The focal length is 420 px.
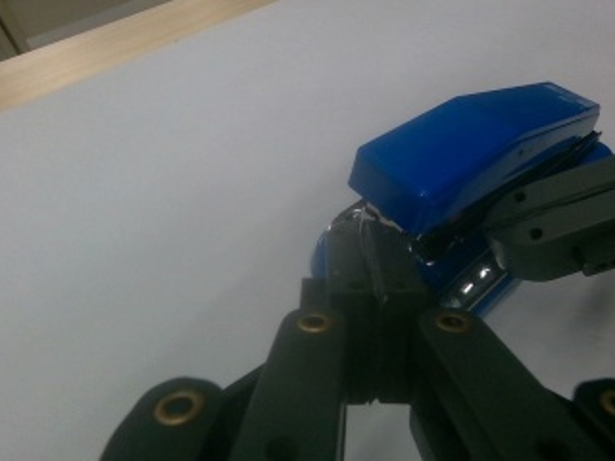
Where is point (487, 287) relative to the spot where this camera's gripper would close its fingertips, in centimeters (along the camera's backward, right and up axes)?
(-1.5, 4.3, -1.0)

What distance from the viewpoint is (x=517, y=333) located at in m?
0.133

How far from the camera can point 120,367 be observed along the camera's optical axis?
5.14 inches

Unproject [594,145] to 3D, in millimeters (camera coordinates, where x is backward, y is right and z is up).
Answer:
(-167, 118, 35)

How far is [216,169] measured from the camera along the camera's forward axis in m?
0.185

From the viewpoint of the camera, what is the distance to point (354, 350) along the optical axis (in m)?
0.065

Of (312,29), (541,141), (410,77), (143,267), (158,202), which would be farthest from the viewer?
(312,29)

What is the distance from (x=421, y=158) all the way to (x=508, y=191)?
40 mm

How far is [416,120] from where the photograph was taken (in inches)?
4.37

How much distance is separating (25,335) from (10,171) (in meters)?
0.087

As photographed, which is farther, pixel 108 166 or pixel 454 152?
pixel 108 166

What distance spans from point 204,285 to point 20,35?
1332 millimetres

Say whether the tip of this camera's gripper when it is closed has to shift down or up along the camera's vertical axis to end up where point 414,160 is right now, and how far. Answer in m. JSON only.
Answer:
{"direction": "up", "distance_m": 0.025}

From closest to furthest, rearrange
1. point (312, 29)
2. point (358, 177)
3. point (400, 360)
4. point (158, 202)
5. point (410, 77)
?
point (400, 360) < point (358, 177) < point (158, 202) < point (410, 77) < point (312, 29)

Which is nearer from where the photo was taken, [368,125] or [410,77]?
[368,125]

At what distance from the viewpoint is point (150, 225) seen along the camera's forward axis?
0.166 meters

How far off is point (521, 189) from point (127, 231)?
0.457 feet

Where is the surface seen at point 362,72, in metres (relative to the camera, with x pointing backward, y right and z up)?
(-0.231, 0.031, 0.088)

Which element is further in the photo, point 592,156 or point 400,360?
point 592,156

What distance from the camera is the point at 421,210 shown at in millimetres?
95

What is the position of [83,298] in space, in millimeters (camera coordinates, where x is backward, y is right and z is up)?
(-147, -78, -24)

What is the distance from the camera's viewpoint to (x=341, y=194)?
0.174 metres

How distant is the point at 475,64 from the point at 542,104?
11.7 centimetres

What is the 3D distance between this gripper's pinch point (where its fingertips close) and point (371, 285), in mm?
48

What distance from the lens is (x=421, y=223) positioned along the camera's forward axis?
0.320 feet

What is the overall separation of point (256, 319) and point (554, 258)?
9.0 cm

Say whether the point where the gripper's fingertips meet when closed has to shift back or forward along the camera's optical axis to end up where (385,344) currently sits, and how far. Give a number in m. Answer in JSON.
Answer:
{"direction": "back", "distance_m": 0.049}
